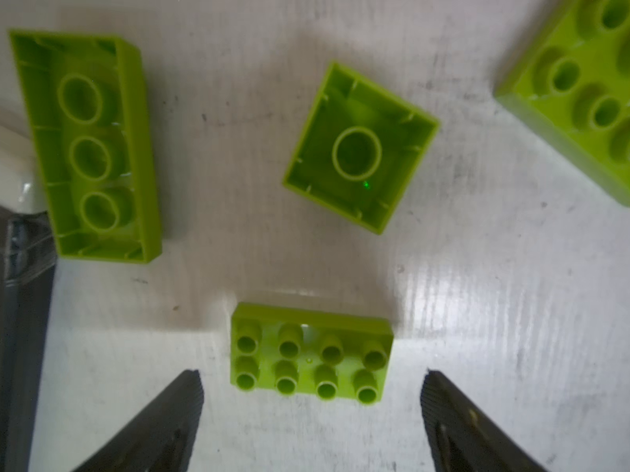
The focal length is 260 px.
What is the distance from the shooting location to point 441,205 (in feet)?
0.314

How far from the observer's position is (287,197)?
96 millimetres

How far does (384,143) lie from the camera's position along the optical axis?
0.244 feet

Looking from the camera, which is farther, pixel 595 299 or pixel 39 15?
pixel 595 299

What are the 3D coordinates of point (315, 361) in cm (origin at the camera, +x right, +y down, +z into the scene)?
(0.0, 4.6, 10.3)

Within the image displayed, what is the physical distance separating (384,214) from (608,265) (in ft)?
0.316

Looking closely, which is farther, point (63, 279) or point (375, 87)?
point (63, 279)

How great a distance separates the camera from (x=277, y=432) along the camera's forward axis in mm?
128

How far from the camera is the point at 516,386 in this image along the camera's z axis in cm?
11.7

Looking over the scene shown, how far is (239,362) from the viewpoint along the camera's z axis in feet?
0.336

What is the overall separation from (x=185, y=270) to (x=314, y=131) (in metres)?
0.073

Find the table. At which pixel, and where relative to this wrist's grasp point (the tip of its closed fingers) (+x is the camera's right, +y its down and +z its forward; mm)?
(507, 286), offset (77, -32, 9)

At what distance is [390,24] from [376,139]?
0.039 meters

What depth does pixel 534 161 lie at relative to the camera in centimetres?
9.1

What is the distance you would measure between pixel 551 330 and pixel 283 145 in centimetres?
12.7

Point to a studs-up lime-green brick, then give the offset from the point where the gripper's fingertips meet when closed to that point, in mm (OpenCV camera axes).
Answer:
(310, 353), offset (0, -8, 6)

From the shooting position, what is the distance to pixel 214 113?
0.088 meters

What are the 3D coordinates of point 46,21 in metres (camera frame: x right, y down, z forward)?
(-0.085, -0.064, 0.082)

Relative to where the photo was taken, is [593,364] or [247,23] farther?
[593,364]
